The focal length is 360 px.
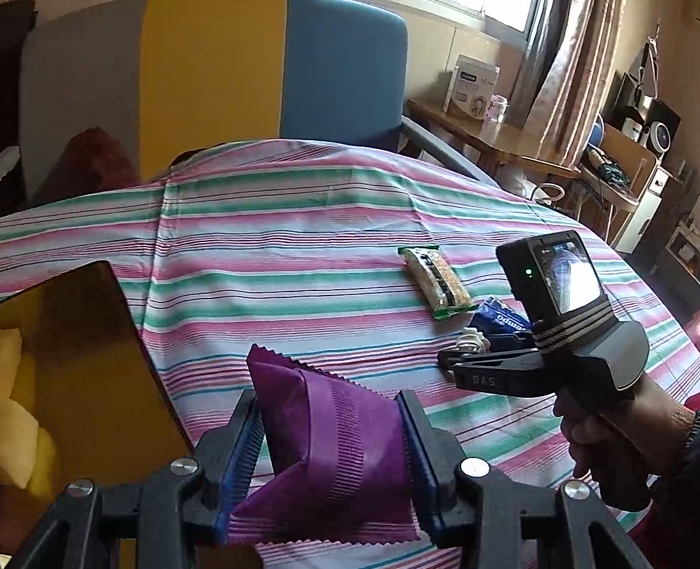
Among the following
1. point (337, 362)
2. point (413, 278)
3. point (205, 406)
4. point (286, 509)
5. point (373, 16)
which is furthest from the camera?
point (373, 16)

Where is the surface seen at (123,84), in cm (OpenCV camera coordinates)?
(-56.0, -51.7, 67.2)

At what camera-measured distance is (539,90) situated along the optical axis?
1.371 meters

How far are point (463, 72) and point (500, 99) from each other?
13.99 inches

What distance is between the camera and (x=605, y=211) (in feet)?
5.300

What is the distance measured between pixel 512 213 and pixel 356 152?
33.7 cm

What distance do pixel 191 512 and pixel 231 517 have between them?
0.014 metres

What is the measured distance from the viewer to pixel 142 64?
0.666 m

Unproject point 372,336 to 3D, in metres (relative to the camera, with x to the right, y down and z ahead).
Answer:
(0.021, 0.048, 0.332)

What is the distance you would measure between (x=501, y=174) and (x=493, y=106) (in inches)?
14.90

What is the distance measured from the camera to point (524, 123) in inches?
57.44

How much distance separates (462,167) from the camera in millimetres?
813

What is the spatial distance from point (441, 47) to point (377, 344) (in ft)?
4.544

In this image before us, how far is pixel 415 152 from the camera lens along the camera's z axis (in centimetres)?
106.6

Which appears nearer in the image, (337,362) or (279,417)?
(279,417)

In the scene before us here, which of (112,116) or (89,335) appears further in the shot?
(112,116)

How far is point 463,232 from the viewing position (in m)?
0.524

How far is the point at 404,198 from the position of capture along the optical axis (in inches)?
20.55

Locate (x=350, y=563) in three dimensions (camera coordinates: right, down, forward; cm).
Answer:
(0.3, 16.9, 17.1)

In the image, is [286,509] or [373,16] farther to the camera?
[373,16]

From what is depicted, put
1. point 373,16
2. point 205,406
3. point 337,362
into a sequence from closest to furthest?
point 205,406 → point 337,362 → point 373,16

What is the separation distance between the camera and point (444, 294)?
37.1cm

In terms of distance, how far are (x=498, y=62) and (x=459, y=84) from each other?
0.465m
